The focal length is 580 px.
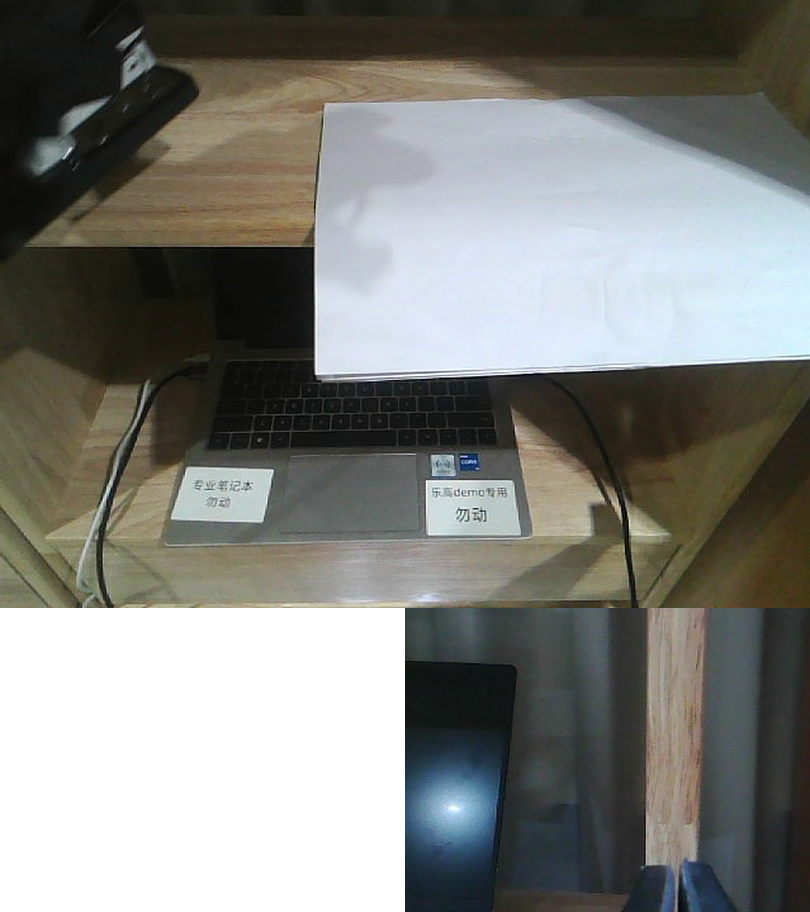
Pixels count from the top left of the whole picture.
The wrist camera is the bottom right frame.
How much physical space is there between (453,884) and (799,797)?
0.36m

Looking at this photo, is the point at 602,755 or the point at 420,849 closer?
the point at 420,849

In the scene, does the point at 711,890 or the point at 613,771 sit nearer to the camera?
the point at 711,890

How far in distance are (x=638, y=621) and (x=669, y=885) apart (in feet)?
1.65

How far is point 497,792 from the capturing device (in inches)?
19.84

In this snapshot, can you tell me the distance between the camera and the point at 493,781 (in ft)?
1.66

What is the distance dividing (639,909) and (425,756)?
1.478ft

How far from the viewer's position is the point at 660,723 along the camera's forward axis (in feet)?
0.70

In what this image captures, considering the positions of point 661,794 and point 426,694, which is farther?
point 426,694

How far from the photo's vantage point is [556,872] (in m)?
0.65

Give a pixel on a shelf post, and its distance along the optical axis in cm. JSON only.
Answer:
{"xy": [675, 675], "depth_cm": 21.1}

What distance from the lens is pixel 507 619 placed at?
0.59 m

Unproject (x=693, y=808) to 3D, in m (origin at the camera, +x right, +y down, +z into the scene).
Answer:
(0.032, 0.018, 0.214)

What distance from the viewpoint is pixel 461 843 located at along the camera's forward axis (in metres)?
0.50

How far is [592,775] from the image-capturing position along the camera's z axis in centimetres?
62.2

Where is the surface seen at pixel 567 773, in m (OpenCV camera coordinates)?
(-0.041, 0.014, 0.619)

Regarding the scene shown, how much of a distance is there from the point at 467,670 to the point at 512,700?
0.05 meters

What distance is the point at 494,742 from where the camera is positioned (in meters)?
0.51
